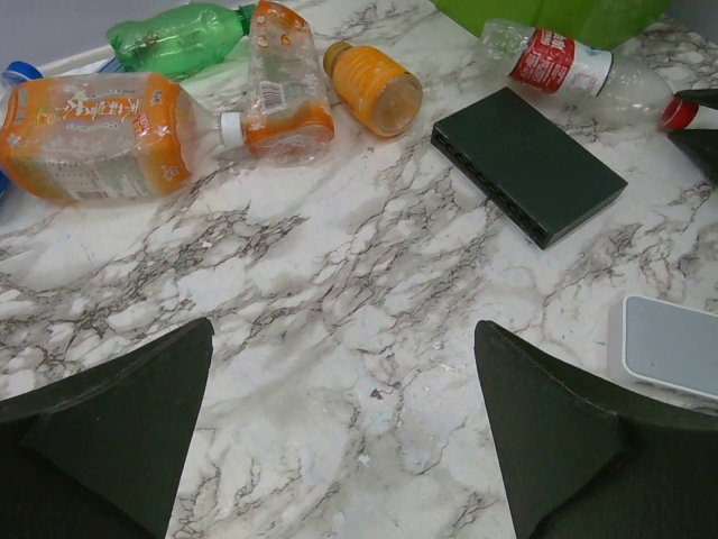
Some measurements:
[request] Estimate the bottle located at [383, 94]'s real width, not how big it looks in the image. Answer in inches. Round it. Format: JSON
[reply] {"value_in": 2}
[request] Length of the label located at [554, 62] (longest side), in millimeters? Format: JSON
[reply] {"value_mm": 83}
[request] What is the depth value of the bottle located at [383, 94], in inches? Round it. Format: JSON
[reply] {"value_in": 16}
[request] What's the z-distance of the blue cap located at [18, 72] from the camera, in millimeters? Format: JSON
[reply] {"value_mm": 429}
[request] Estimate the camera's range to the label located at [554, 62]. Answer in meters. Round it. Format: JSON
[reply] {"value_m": 0.42}
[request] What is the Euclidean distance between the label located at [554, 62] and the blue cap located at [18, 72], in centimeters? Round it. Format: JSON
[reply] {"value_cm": 52}
